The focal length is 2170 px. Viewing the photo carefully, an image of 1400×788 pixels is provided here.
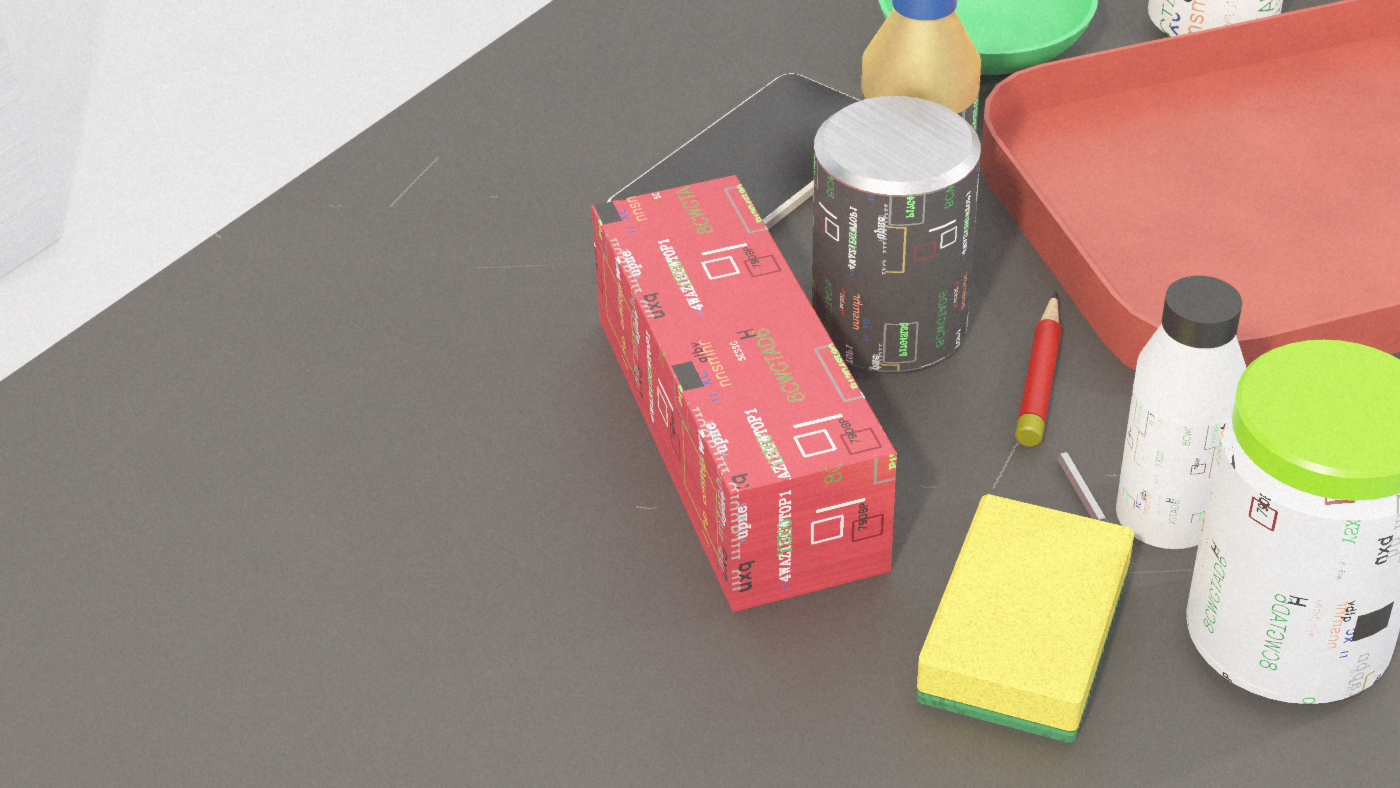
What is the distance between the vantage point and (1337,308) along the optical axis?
1033 mm

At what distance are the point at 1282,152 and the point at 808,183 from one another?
24.9 centimetres

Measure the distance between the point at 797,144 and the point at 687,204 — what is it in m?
0.16

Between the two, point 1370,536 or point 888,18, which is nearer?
point 1370,536

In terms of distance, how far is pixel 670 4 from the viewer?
125.6 centimetres

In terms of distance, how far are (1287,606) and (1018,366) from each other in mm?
228

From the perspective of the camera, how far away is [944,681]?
0.85m

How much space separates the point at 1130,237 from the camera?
1078 mm

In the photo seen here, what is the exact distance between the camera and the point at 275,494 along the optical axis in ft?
3.15

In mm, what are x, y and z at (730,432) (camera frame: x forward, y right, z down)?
(880, 12, 16)

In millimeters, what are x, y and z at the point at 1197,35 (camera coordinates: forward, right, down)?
(1164, 267, -193)

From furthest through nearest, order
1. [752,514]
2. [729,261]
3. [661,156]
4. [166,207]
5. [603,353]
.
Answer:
[166,207]
[661,156]
[603,353]
[729,261]
[752,514]

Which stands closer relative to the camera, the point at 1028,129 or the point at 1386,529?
the point at 1386,529

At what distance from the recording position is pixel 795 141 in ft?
3.73

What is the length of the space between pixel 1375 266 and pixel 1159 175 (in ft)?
0.40

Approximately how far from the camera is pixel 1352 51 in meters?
1.20

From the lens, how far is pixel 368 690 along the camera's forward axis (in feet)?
2.87
